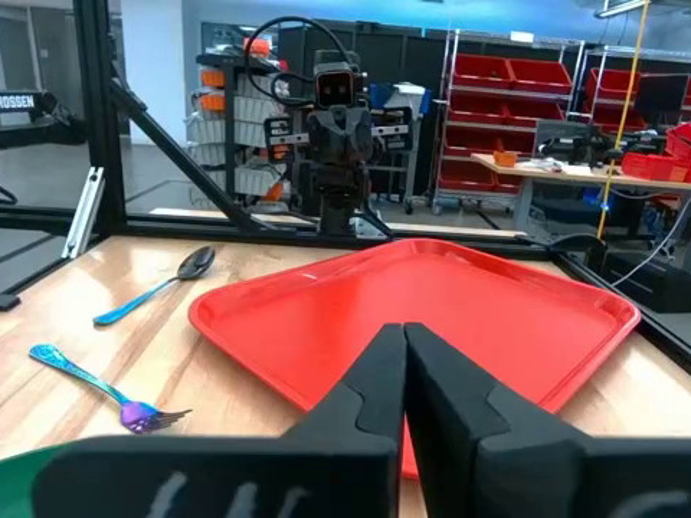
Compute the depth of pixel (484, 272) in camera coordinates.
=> 67.7 cm.
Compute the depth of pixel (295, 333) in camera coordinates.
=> 47.5 cm.
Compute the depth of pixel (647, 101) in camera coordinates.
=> 346.7 cm.
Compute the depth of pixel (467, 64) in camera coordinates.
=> 416.5 cm.
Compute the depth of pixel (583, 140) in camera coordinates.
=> 258.5 cm.
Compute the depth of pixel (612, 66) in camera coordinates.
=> 431.3 cm.
